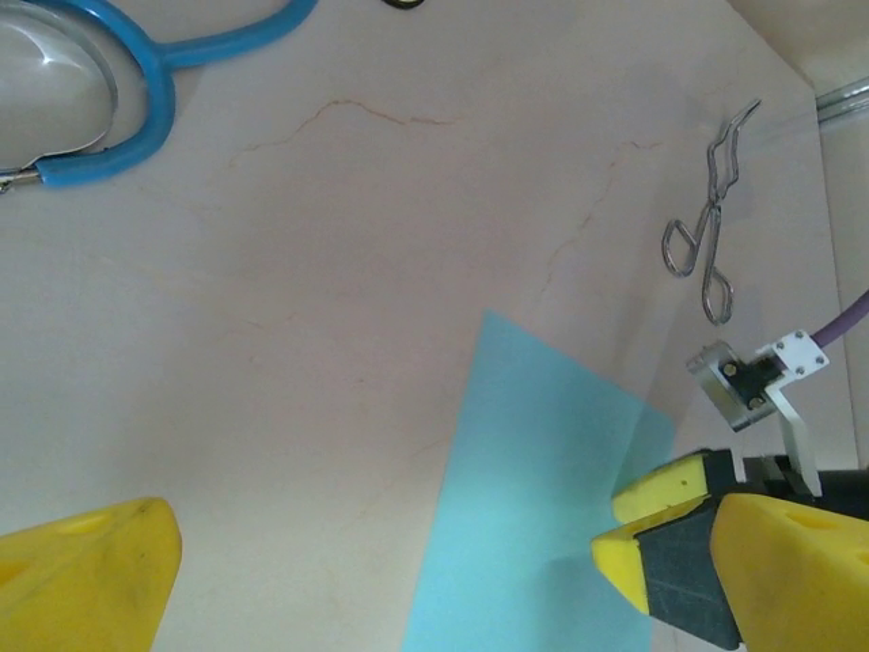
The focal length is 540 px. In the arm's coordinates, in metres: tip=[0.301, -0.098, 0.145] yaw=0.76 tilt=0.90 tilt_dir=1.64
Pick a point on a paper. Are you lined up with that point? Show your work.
Paper: pixel (550, 433)
Spot straight below the gripper: (217, 479)
Error right in the picture ≈ 0.184 m
Error up in the picture ≈ 0.015 m
Picture right, in the arm's axes = (cos(yaw), sin(yaw)) = (cos(0.76), sin(0.76)) = (0.725, 0.689)
Picture up, in the arm's axes = (-sin(yaw), cos(yaw)) = (-0.689, 0.725)
Move = error right × picture right + error up × picture up = 0.184 × (0.725, 0.689) + 0.015 × (-0.689, 0.725) = (0.123, 0.138) m
New position = tip + move = (0.301, -0.098) + (0.123, 0.138) = (0.424, 0.040) m
Length of the move = √(0.123² + 0.138²) = 0.185 m
Lined up (within 0.02 m)? 0.185 ≥ 0.02, so no
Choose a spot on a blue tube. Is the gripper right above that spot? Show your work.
Blue tube: pixel (204, 50)
Spot straight below the gripper: (217, 479)
Error right in the picture ≈ -0.020 m
Error up in the picture ≈ 0.161 m
Picture right, in the arm's axes = (cos(yaw), sin(yaw)) = (cos(0.76), sin(0.76)) = (0.725, 0.689)
Picture up, in the arm's axes = (-sin(yaw), cos(yaw)) = (-0.689, 0.725)
Move = error right × picture right + error up × picture up = -0.020 × (0.725, 0.689) + 0.161 × (-0.689, 0.725) = (-0.125, 0.103) m
New position = tip + move = (0.301, -0.098) + (-0.125, 0.103) = (0.176, 0.005) m
Length of the move = √((-0.125)² + 0.103²) = 0.162 m
Lined up (within 0.02 m)? 0.162 ≥ 0.02, so no
